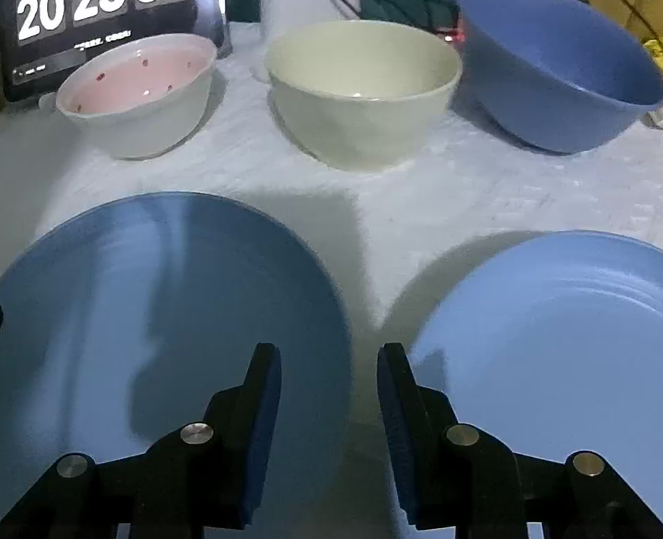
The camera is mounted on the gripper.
### What depth would a depth sensor at the camera report for the point at <197, 326>, in metres?
0.188 m.

### Please give distance of the large blue bowl at <560, 64> from the point at <433, 109>. Use metres.
0.175 m.

